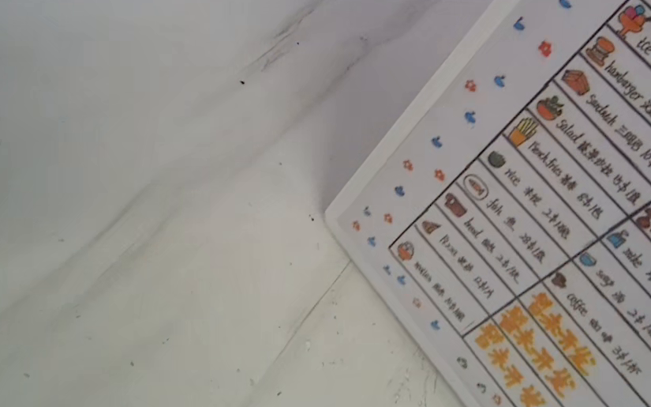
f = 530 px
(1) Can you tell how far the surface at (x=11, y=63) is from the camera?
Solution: approx. 34.9cm
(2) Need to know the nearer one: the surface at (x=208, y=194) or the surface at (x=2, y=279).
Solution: the surface at (x=2, y=279)
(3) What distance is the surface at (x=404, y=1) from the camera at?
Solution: approx. 52.7cm
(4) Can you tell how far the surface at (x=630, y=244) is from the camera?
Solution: approx. 25.7cm
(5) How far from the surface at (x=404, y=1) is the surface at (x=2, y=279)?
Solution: approx. 41.3cm
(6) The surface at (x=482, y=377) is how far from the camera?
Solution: approx. 34.9cm
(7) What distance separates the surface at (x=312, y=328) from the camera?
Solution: approx. 35.4cm
